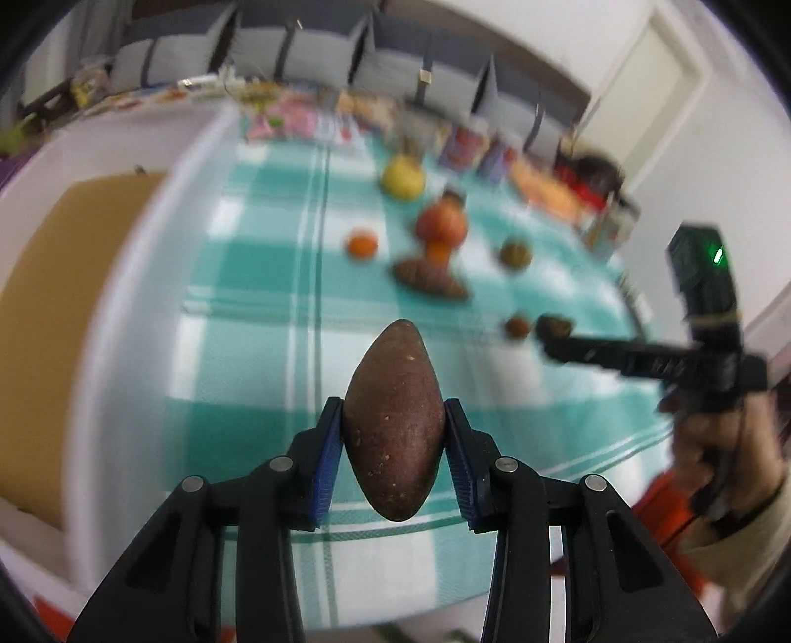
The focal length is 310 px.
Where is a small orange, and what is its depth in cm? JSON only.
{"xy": [364, 244], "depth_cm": 31.4}
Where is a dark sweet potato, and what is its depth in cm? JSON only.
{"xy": [394, 411], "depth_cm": 9.8}
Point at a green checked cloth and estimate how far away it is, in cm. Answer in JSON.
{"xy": [281, 318], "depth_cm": 25.6}
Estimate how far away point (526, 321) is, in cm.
32.9
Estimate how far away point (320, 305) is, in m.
0.278
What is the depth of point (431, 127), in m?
0.466
